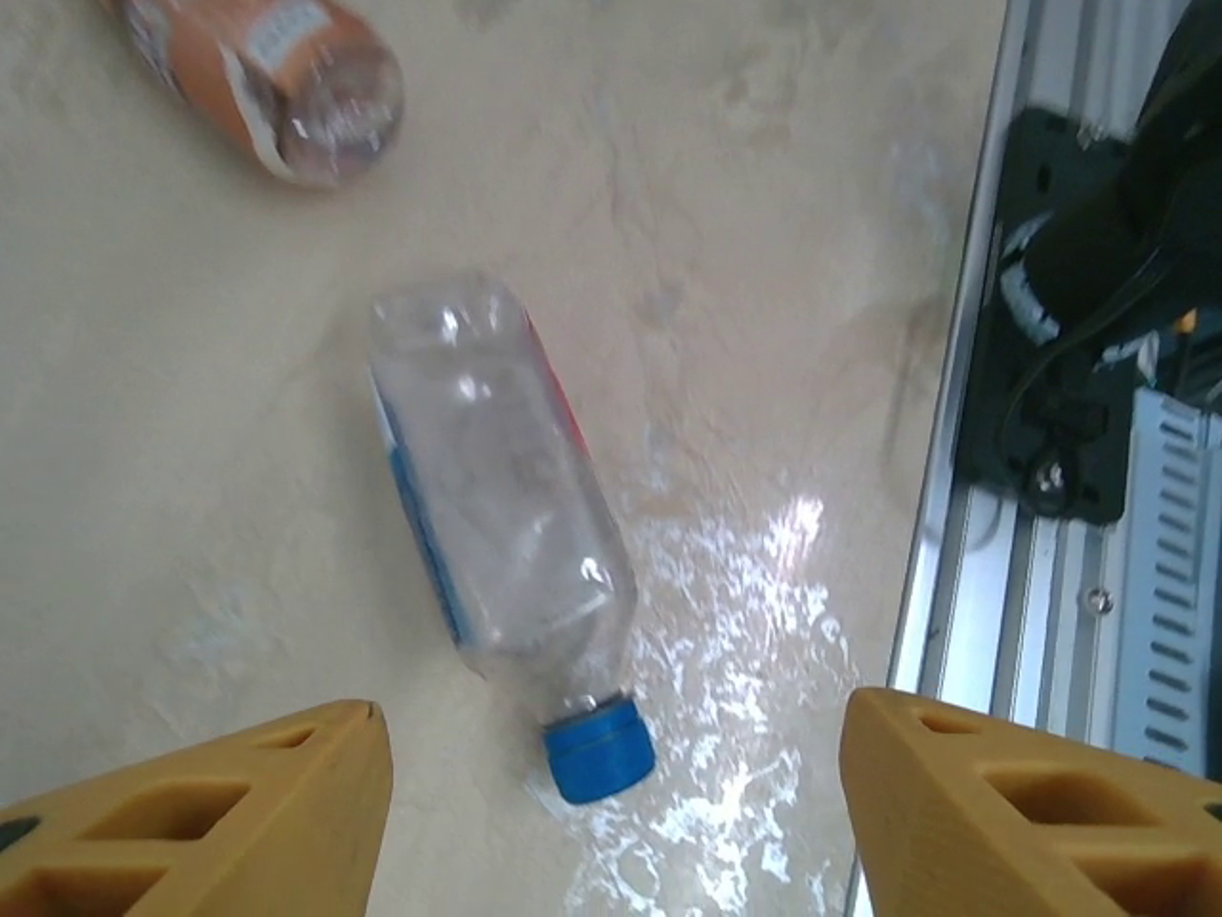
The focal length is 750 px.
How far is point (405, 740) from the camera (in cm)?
23.6
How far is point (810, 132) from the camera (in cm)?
33.8
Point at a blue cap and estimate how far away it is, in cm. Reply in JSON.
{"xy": [600, 753], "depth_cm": 20.8}
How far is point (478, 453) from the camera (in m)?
0.222
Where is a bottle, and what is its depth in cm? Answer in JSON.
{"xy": [524, 553], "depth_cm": 21.4}
